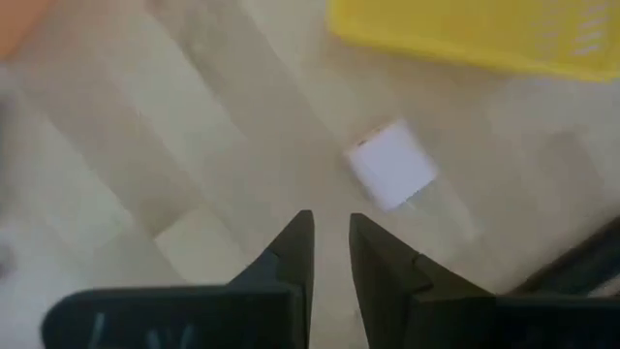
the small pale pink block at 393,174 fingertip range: 96 millimetres
